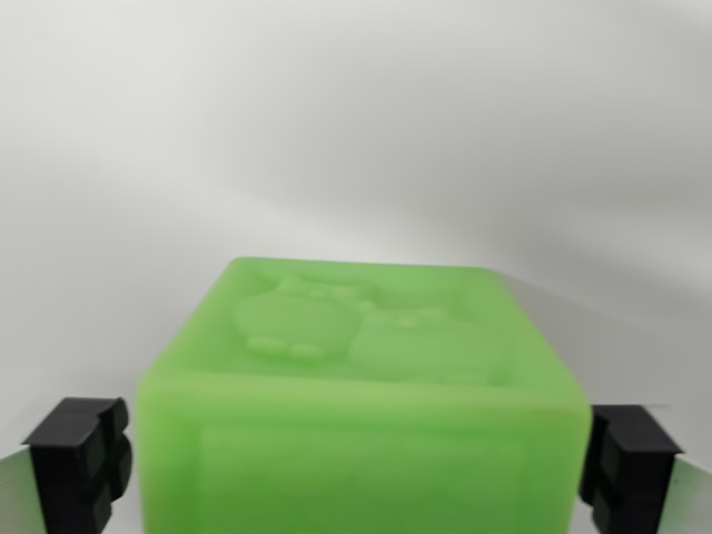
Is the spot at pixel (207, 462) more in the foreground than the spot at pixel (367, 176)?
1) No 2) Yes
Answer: 2)
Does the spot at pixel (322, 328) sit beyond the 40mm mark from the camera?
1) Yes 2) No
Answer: 1)
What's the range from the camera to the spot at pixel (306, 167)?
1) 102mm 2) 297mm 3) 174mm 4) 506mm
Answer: 1)
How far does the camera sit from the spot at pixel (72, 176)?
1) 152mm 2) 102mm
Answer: 2)
